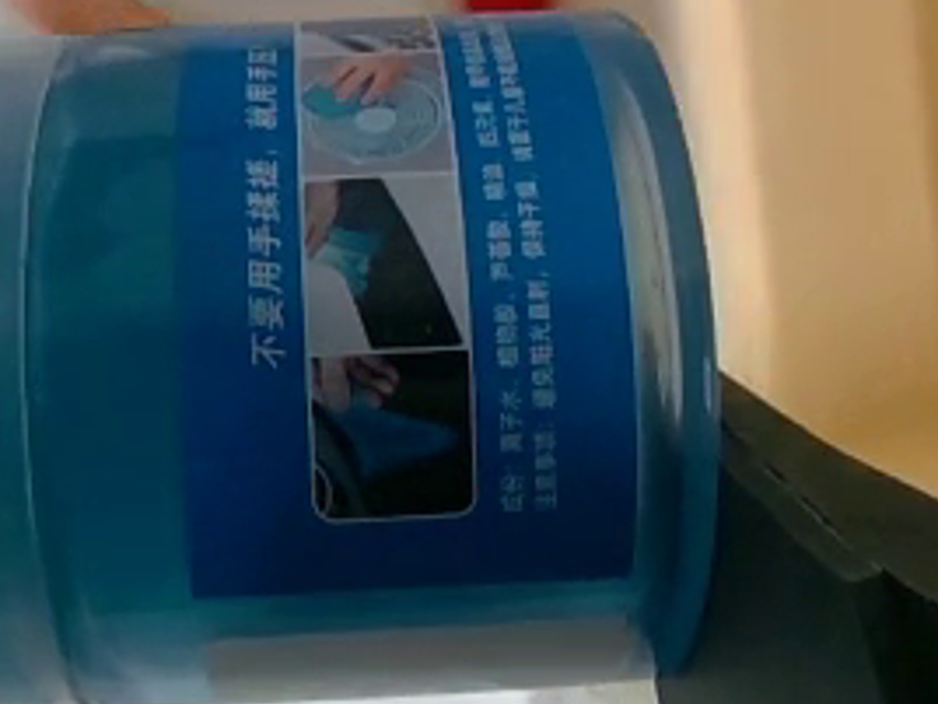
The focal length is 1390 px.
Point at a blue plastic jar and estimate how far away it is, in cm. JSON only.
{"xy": [264, 369], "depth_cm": 10.3}
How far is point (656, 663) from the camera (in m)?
0.115
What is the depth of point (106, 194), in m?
0.108
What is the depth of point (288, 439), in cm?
10.3
